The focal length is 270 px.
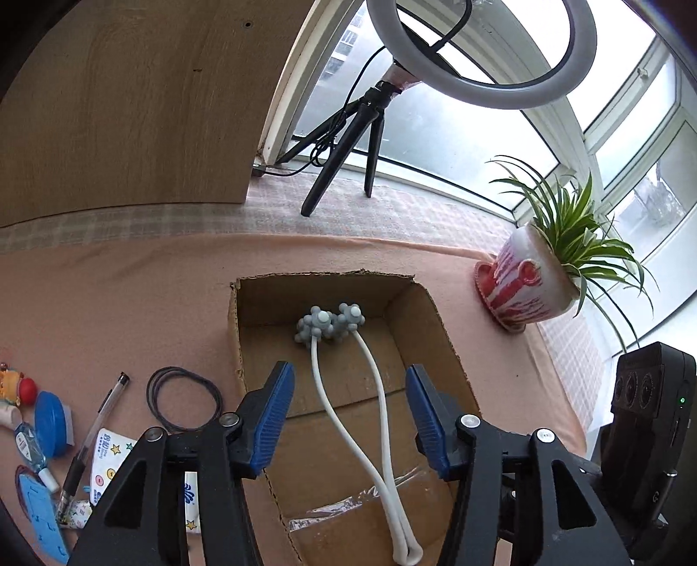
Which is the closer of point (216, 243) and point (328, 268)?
point (216, 243)

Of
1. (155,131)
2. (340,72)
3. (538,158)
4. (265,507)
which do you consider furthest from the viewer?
(538,158)

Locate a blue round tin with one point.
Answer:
(51, 425)

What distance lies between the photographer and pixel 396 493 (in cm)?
15.9

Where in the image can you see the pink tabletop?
(109, 304)

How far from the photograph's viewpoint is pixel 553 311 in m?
0.324

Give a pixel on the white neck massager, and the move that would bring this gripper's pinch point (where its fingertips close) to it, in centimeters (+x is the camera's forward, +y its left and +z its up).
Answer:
(348, 392), offset (8.9, 0.1, -4.6)

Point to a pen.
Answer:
(76, 468)

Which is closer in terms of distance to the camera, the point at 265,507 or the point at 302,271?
the point at 265,507

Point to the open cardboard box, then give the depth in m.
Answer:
[440, 330], 0.229 m

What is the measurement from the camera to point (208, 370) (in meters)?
0.180

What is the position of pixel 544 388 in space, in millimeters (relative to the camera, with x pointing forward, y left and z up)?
(377, -356, -168)

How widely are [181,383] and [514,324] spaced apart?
0.467m

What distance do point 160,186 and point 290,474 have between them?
304mm

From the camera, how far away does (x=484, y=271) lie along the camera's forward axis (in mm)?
453

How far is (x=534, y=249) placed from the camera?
1.035 ft

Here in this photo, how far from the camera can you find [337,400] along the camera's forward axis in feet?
0.689

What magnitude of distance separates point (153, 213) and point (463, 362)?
16.03 inches

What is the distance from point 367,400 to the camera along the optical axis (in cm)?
22.4

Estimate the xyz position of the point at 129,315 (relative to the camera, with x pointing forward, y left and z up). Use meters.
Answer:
(0.166, 0.183, -0.015)

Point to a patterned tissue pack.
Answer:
(106, 456)

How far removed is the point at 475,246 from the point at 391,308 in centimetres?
35.6

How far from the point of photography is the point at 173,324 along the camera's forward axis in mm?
183
